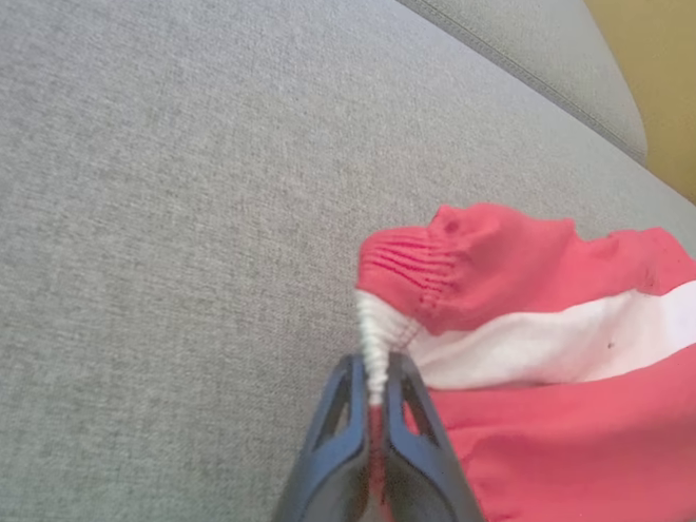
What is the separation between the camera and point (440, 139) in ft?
0.88

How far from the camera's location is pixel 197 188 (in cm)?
16.9

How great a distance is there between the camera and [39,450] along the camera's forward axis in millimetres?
111

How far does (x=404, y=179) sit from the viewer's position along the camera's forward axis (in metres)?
0.23

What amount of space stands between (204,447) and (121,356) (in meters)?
0.03

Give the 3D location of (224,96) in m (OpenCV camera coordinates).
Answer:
(-0.045, -0.059, 0.199)

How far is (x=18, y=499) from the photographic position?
4.11 inches

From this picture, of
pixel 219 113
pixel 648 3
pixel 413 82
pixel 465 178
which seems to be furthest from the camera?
pixel 648 3

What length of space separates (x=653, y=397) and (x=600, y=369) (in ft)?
0.07

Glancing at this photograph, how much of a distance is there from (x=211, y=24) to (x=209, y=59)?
23mm

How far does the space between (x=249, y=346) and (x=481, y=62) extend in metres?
0.33

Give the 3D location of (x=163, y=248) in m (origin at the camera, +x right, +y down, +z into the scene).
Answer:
(-0.052, -0.003, 0.151)

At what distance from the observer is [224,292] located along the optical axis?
0.15 meters

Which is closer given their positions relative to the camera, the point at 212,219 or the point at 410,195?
the point at 212,219

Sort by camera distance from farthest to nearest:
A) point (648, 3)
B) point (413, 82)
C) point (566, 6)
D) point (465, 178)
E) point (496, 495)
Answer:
point (648, 3) > point (566, 6) > point (413, 82) > point (465, 178) > point (496, 495)

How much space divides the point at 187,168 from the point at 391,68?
0.15 m

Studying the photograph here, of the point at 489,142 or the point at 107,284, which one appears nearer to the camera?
the point at 107,284

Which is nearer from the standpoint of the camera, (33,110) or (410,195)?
(33,110)

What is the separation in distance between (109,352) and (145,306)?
0.052 ft

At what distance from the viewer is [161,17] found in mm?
208

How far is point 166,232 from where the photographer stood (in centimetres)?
15.4

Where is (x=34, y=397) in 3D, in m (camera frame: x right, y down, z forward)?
(-0.071, 0.031, 0.115)

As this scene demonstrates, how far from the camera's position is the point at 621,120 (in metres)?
0.71
